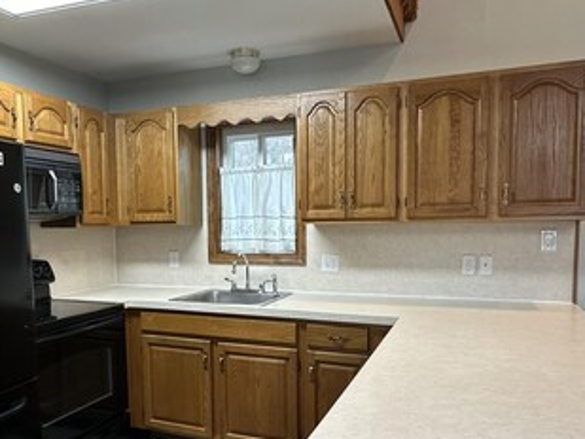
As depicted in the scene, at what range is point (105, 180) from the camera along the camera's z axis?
3.32m

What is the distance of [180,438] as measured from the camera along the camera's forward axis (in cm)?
300

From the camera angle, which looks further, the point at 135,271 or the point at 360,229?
the point at 135,271

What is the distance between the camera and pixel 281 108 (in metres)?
3.00

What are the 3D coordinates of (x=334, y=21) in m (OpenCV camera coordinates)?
(0.21, -1.03, 2.78)

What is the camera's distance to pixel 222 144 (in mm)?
3548

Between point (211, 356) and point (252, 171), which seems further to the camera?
point (252, 171)

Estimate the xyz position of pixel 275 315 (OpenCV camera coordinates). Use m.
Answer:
(-0.10, 0.53, 2.69)

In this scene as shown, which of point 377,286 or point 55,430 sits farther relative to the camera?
point 377,286

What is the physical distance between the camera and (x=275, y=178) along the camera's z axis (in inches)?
133

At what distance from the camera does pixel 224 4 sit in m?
2.52

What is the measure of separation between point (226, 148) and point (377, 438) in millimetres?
2768

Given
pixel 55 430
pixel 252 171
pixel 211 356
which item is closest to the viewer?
pixel 55 430

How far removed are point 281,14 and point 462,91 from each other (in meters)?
1.00

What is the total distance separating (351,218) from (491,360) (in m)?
1.34

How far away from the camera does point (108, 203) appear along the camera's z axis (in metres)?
3.33

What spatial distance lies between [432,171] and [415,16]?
1.02 m

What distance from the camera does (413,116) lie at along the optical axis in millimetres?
2733

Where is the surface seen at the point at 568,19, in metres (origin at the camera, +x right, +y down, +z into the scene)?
(1.51, -1.07, 2.92)

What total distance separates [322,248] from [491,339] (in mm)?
1472

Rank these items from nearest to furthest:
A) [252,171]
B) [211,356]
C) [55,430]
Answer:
[55,430] → [211,356] → [252,171]

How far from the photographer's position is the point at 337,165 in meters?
2.86

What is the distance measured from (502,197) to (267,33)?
5.05 ft
